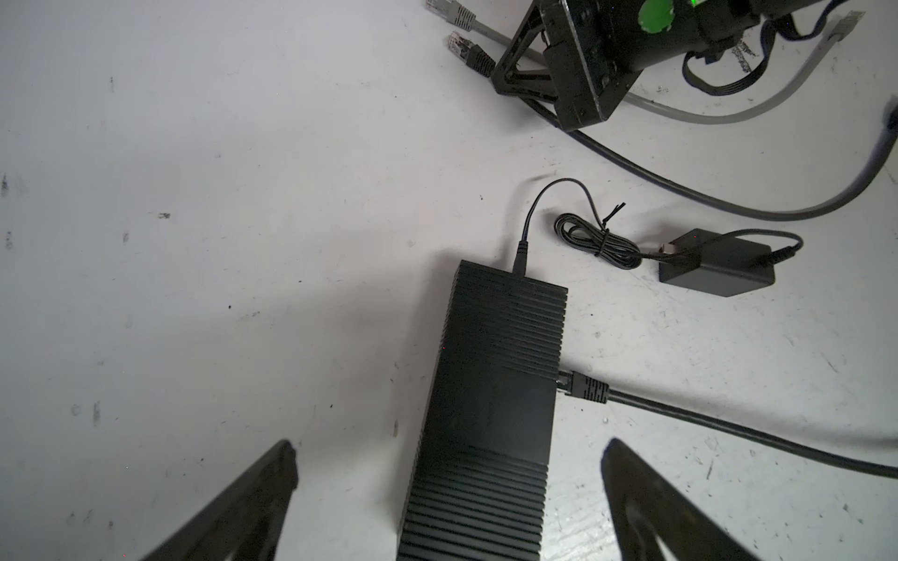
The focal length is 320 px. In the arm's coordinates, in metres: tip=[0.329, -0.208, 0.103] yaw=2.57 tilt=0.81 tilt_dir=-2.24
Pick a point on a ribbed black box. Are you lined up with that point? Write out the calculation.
Ribbed black box: at (475, 501)
Where the gripper would land if it went straight down: (430, 430)
Gap right in the image ≈ 0.023 m
Gap up in the image ≈ -0.029 m
Image right, in the arm's axes = (cos(yaw), sin(yaw)) = (cos(2.57), sin(2.57)) = (-0.841, 0.541)
Image up, in the arm's axes = (-sin(yaw), cos(yaw)) = (-0.541, -0.841)
Move = gap right × image right + gap up × image up = 0.023 × (-0.841, 0.541) + (-0.029) × (-0.541, -0.841) = (-0.004, 0.037) m
Goal = tip + move = (0.329, -0.208) + (-0.004, 0.037) = (0.325, -0.171) m
Length of the move = √((-0.004)² + 0.037²) = 0.037 m
Lined up (within 0.02 m)? 0.037 ≥ 0.02, so no
